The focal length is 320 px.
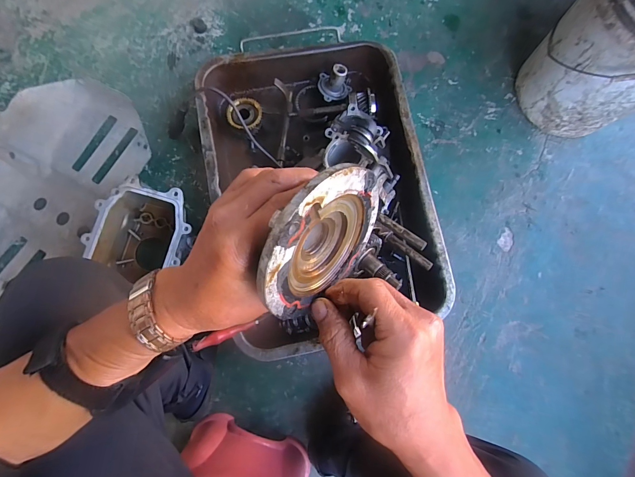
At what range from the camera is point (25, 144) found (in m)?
0.712

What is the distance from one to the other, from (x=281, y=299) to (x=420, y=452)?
0.437 ft

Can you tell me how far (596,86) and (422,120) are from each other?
330 millimetres

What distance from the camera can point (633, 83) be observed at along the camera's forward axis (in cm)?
59.4

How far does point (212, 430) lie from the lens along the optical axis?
0.637m

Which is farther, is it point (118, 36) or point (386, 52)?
point (118, 36)

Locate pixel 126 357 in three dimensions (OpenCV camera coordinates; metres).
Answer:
(-0.138, 0.086, 0.234)

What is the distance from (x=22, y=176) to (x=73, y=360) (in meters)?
0.710

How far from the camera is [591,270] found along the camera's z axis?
0.744m

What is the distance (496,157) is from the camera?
78.5 centimetres

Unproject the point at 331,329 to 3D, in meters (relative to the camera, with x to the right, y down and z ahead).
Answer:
(0.010, 0.063, 0.225)

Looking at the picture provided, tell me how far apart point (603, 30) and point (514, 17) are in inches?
14.99

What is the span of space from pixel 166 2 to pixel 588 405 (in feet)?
4.475

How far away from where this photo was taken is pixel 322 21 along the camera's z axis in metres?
0.831

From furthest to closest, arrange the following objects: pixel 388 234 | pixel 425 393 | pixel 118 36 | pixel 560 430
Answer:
pixel 118 36, pixel 560 430, pixel 388 234, pixel 425 393

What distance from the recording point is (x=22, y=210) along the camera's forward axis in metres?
0.713

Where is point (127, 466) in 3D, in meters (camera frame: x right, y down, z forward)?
(-0.184, 0.221, 0.314)

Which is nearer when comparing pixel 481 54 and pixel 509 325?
pixel 509 325

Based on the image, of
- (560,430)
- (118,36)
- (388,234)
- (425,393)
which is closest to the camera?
(425,393)

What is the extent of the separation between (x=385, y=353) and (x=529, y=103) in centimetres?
83.6

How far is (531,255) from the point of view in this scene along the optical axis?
0.751 metres

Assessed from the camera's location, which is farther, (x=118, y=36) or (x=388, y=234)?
(x=118, y=36)

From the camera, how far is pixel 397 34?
0.818 m
